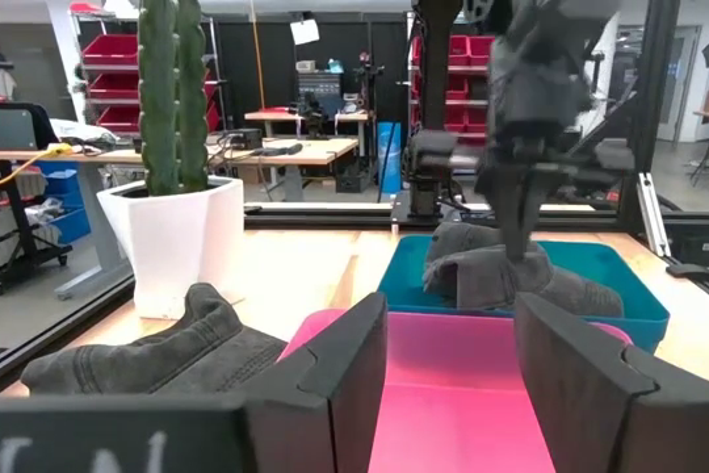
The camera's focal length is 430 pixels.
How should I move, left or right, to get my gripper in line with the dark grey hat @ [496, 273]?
That's right.

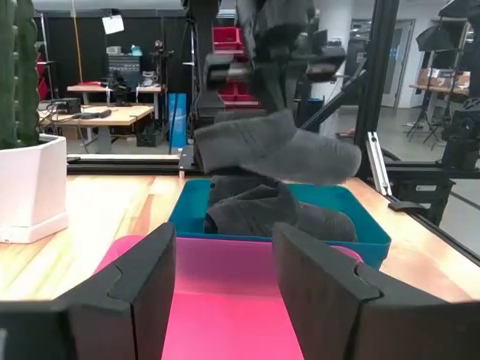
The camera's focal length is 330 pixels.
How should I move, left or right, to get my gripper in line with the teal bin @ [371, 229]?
That's right.

